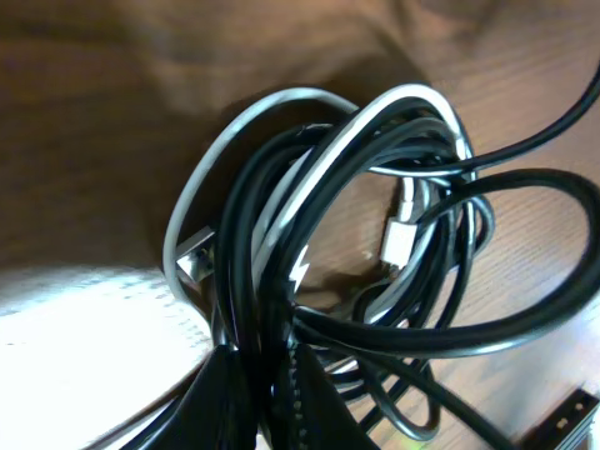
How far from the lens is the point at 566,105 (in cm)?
20.9

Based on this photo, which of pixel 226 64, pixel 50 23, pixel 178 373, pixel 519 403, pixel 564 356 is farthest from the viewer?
pixel 564 356

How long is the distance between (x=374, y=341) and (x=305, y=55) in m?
0.074

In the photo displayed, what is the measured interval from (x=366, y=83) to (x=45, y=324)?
0.360 ft

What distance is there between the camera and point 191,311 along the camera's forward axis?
0.114 meters

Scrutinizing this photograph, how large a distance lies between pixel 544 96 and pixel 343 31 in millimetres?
127

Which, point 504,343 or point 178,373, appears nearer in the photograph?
point 504,343

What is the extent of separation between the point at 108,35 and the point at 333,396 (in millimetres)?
81

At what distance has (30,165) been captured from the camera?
78 millimetres

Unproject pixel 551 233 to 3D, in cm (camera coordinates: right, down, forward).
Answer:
(15.2, 0.5, 26.0)

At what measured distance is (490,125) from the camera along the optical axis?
175mm

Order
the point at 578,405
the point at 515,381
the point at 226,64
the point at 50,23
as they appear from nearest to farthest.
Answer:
1. the point at 50,23
2. the point at 226,64
3. the point at 515,381
4. the point at 578,405

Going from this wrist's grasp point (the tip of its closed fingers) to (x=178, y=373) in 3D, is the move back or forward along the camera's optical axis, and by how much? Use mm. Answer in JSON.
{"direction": "forward", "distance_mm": 27}

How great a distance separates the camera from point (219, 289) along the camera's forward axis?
99 millimetres

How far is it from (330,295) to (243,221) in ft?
0.211

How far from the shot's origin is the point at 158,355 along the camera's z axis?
114mm

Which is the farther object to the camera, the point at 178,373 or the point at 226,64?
the point at 178,373

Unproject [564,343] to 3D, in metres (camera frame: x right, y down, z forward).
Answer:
(0.229, 0.103, 0.373)

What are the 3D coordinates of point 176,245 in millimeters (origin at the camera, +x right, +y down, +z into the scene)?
(-32, 5, 104)

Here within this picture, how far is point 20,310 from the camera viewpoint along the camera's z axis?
0.283 ft

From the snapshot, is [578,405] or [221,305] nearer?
[221,305]

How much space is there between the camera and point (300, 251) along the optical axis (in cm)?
10.3

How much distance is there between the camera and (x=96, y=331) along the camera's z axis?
0.328ft

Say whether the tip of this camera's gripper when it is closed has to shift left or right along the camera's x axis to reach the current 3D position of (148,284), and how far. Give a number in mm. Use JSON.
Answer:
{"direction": "left", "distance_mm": 31}

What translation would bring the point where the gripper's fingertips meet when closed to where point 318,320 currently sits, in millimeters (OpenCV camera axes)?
(14, -10, 6)

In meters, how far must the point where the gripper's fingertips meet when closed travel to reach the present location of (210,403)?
0.029

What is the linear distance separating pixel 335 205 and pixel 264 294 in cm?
4.8
